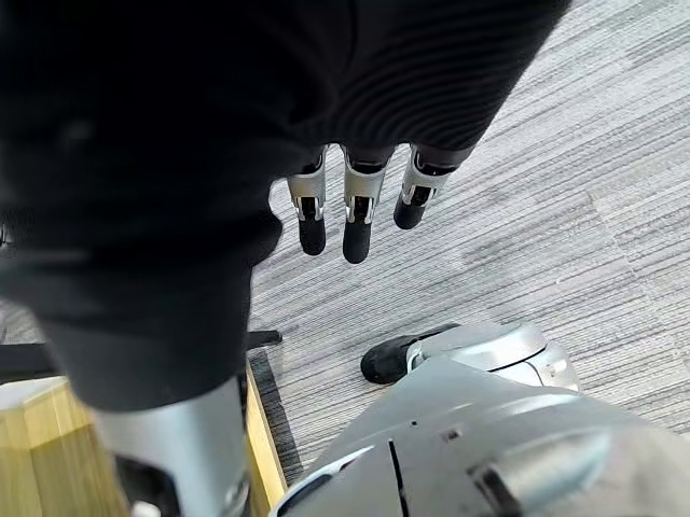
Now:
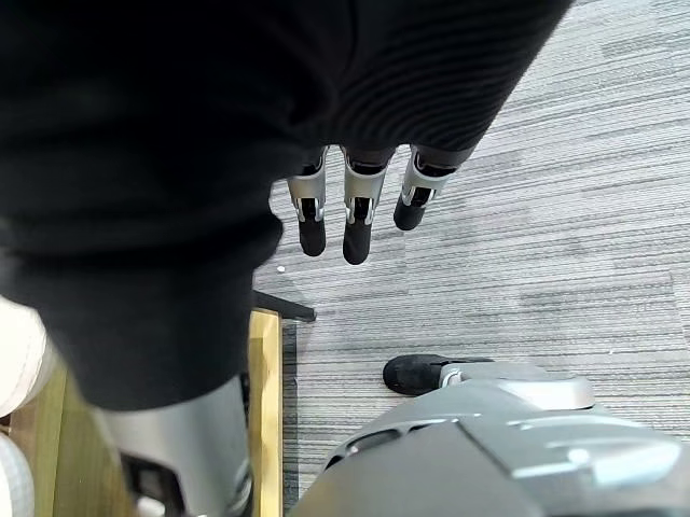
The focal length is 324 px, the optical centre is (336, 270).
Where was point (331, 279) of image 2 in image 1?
[285, 295]
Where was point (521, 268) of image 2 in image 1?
[455, 230]
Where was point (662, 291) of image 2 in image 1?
[585, 210]
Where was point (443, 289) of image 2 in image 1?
[391, 271]
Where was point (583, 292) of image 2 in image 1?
[516, 234]
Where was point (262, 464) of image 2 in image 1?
[269, 501]
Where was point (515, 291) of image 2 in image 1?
[457, 252]
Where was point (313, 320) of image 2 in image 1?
[280, 341]
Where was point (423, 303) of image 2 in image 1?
[377, 290]
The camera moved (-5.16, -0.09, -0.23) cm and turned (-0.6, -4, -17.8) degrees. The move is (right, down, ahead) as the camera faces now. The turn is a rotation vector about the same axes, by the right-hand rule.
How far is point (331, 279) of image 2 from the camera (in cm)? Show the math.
Match in image 1: (285, 295)
Lens distortion: small
Corrected for the turn = (285, 295) rotated by (0.6, 4, 17.8) degrees = (303, 278)
Parallax in x = 303 − 331 = -28 px
Pixels from centre = 303 − 336 = -33 px
Depth = (focal length × move right − pixels from centre × move ahead) / parallax = (324 × (-5.16) − (-33) × (-0.23)) / (-28) = (-1671.84 − 7.59) / (-28) = -1679.43 / (-28) = 60.0 cm
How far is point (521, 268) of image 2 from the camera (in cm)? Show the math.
Match in image 1: (455, 230)
Lens distortion: small
Corrected for the turn = (455, 230) rotated by (0.6, 4, 17.8) degrees = (489, 268)
Parallax in x = 489 − 521 = -32 px
Pixels from centre = 489 − 336 = 153 px
Depth = (focal length × move right − pixels from centre × move ahead) / parallax = (324 × (-5.16) − 153 × (-0.23)) / (-32) = (-1671.84 − (-35.19)) / (-32) = -1636.65 / (-32) = 51.1 cm
